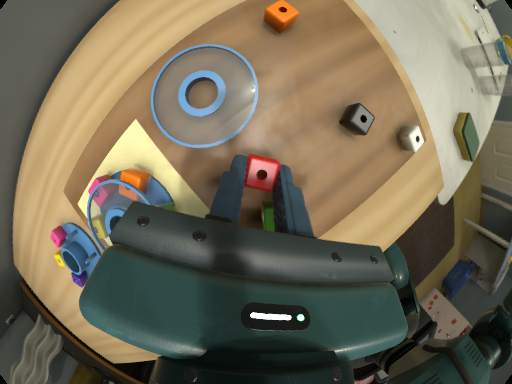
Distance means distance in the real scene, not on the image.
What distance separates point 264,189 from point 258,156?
2.5cm

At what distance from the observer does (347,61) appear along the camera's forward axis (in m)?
0.149

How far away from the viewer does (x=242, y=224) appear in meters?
0.192

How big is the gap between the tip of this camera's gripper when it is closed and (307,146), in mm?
57

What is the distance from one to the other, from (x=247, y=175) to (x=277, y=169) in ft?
0.072

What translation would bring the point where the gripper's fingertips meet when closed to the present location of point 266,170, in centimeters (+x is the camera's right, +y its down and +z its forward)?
(0.4, 0.2, -1.7)

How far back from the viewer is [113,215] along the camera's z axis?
146 millimetres

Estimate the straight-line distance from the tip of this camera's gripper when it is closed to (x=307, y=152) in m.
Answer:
0.056

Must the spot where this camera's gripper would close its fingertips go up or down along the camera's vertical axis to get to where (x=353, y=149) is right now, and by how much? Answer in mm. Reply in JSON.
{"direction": "up", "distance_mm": 27}

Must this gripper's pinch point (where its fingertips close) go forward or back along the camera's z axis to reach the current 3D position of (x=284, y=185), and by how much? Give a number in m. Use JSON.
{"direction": "back", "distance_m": 0.029}

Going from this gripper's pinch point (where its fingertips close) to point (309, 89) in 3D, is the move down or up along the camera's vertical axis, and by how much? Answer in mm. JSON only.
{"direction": "up", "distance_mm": 80}

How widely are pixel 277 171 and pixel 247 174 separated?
0.022 meters

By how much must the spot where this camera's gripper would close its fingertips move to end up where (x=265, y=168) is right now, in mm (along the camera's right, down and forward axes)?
(3, 1, -17)

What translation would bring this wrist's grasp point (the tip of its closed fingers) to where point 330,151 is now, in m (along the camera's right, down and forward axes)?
(0.071, -0.023, 0.024)

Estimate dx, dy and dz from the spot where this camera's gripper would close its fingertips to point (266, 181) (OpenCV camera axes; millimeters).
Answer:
(4, 10, -15)

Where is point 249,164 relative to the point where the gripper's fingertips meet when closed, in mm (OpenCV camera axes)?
(-8, -2, -18)

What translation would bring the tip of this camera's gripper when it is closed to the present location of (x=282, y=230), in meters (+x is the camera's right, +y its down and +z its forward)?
(0.011, 0.038, -0.053)

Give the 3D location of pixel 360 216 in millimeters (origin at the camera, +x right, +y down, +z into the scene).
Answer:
(129, 30, 208)

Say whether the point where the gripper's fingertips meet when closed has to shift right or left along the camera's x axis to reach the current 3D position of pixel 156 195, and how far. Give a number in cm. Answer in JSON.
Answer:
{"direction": "left", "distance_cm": 10.4}

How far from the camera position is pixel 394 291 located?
0.175ft
